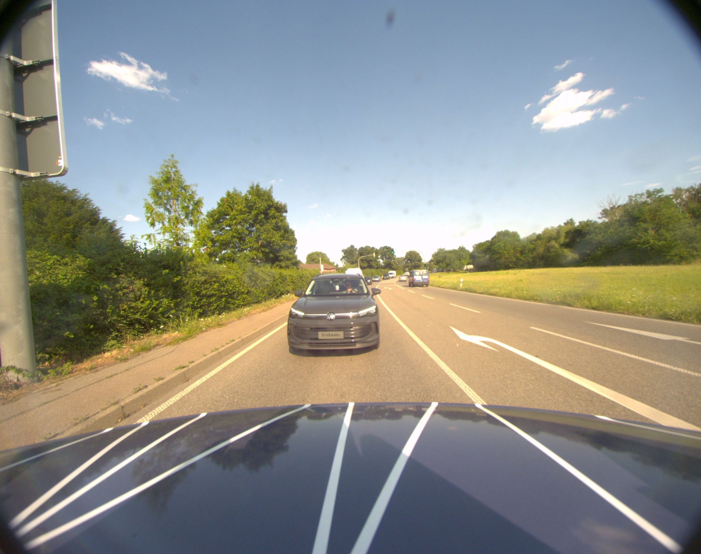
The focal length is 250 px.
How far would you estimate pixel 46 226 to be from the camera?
11.0 m

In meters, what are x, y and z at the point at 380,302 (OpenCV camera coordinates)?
(1.77, 1.41, 15.10)

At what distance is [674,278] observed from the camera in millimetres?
15752

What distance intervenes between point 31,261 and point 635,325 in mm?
22289

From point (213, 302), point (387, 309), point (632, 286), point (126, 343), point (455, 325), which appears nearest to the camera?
point (126, 343)

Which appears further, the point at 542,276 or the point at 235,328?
the point at 542,276

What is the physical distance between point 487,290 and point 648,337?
39.1 feet

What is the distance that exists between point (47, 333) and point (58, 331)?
130 millimetres

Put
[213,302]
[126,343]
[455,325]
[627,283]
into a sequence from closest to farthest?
[126,343] → [455,325] → [213,302] → [627,283]

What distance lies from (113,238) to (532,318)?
20666mm

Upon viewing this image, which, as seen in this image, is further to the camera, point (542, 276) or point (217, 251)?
point (542, 276)

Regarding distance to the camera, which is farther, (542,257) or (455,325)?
(542,257)

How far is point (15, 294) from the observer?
11.5ft

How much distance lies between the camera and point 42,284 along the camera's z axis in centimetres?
445

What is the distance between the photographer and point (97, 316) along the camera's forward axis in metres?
5.16

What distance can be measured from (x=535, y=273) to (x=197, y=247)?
112 ft

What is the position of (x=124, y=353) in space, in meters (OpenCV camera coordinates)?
(-4.77, 1.53, 5.15)

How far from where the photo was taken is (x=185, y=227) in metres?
14.3

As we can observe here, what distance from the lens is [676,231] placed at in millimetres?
40588

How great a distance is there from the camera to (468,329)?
721cm

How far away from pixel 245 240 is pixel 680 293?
92.1 ft

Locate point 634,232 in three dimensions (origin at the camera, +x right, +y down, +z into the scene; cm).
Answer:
(4914, -819, 4281)

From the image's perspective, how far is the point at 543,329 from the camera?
22.6 ft
